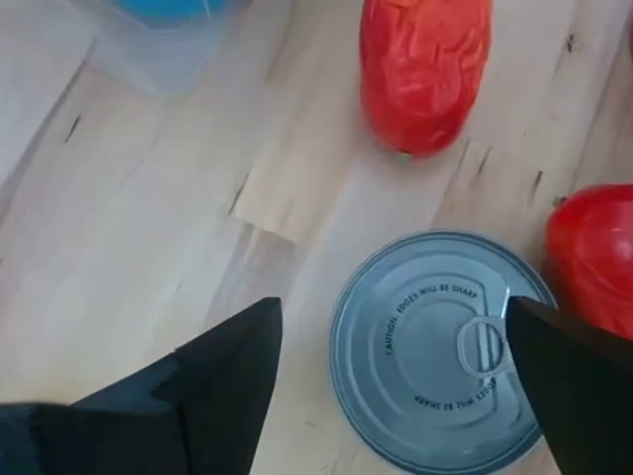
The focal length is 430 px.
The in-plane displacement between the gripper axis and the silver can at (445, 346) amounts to 20 millimeters right and 32 millimeters down.
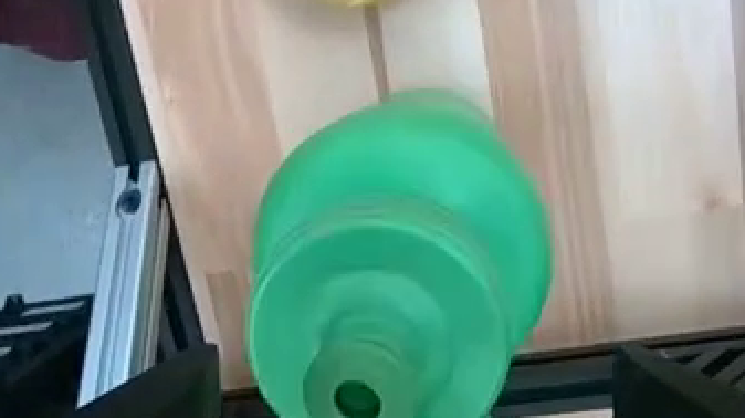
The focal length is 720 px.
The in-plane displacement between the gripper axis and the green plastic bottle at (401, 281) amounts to 2 millimeters left and 10 millimeters up.
